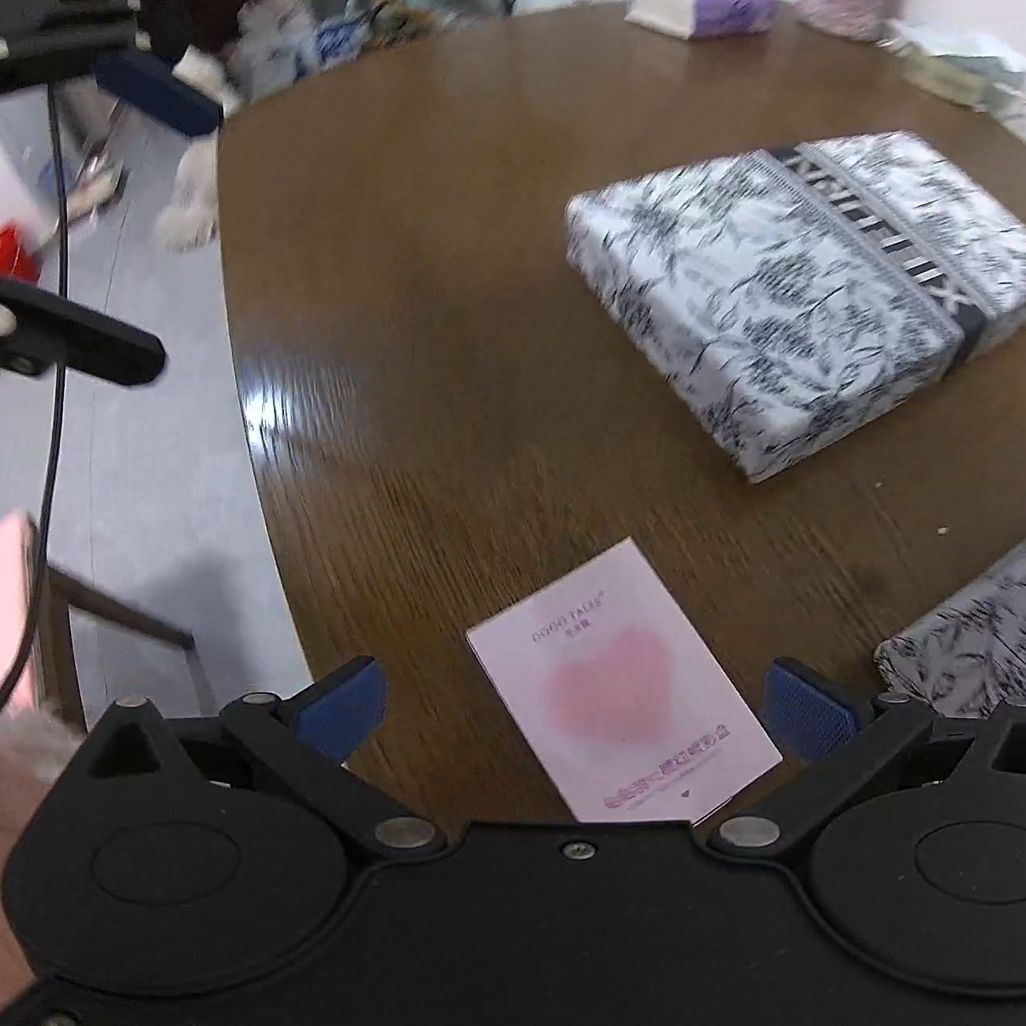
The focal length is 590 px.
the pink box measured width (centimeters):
7.1
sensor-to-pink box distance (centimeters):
19.4
